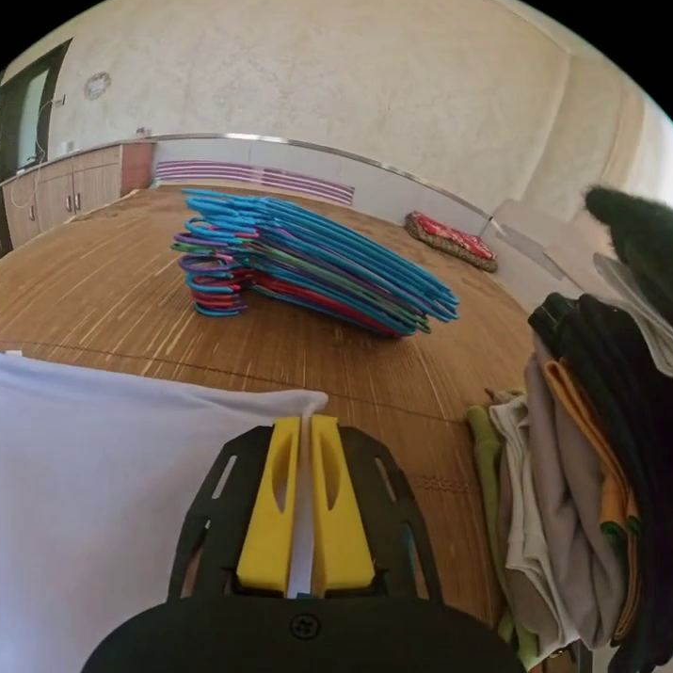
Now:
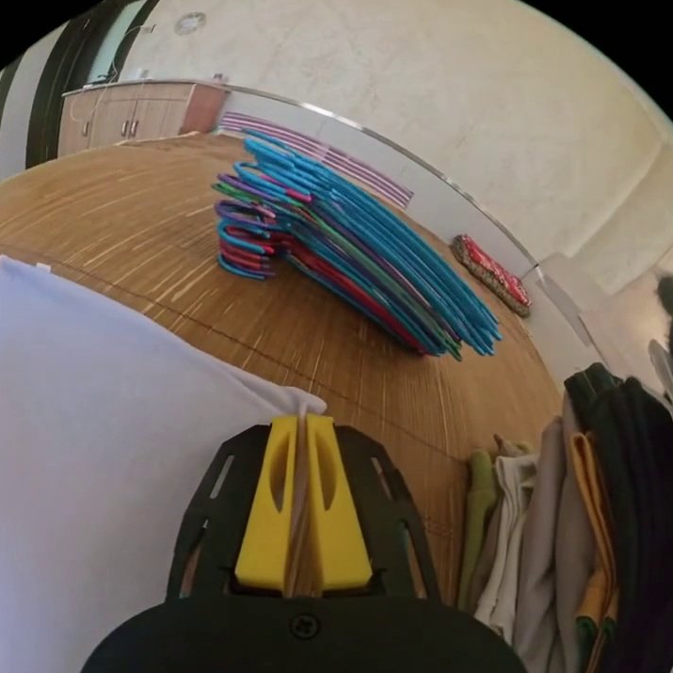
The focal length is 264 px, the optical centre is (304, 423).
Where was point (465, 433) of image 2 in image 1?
[457, 396]
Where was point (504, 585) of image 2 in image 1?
[527, 519]
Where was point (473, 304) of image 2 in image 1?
[425, 279]
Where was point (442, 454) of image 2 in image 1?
[440, 419]
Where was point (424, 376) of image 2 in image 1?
[405, 355]
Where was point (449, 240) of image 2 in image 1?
[401, 221]
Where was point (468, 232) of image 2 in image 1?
[417, 208]
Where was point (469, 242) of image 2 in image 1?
[420, 217]
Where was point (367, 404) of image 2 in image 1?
[358, 395]
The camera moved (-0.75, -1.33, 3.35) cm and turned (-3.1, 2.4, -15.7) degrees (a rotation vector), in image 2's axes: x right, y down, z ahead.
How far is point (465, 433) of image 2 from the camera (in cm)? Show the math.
Match in image 1: (457, 396)
Lens distortion: too large to triangulate
Estimated depth ≈ 34.8 cm
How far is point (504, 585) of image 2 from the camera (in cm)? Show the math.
Match in image 1: (527, 519)
Lens distortion: too large to triangulate
Estimated depth ≈ 17.6 cm
